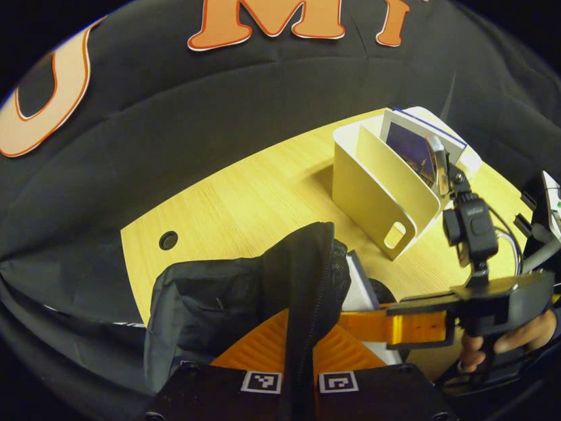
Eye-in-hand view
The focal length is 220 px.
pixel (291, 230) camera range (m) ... 0.46
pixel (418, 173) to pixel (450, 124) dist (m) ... 0.87
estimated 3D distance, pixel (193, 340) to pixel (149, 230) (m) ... 0.36
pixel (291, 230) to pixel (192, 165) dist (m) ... 0.32
